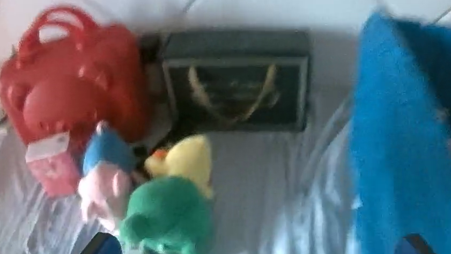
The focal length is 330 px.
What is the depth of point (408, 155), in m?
0.244
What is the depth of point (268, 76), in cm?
56.9
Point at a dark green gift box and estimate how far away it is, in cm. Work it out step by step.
Position in the image: (227, 79)
Endpoints: (165, 81), (308, 79)
Span in pixels = sqrt((308 - 165)^2 + (81 - 79)^2) = 143 px
Physical span ≈ 26.0 cm
Distance from the camera = focal length * physical span / span in pixels = 330 * 26.0 / 143 = 60.0 cm
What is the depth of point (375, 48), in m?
0.350
